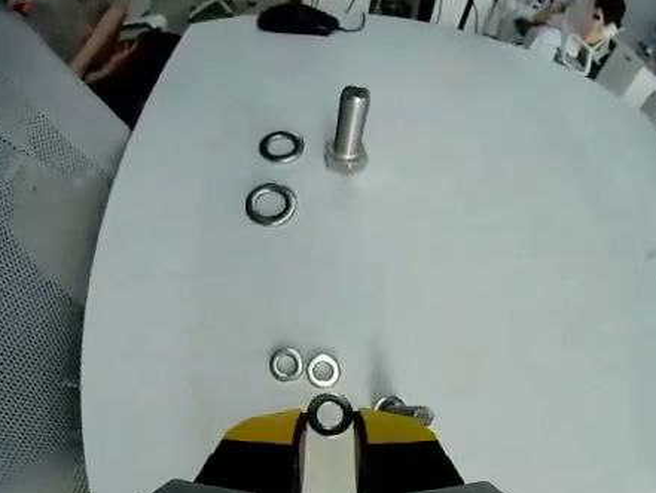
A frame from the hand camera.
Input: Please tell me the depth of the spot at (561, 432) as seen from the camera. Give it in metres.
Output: I'd say 0.150 metres.
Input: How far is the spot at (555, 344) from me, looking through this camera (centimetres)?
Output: Estimated at 18.1 centimetres.
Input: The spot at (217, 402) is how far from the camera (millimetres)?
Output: It's roughly 154 millimetres from the lens.
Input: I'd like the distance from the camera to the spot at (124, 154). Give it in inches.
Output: Estimated at 9.8 inches.
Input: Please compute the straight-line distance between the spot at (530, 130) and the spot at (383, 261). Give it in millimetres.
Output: It's about 268 millimetres.
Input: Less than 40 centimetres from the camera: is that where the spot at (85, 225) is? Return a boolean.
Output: True
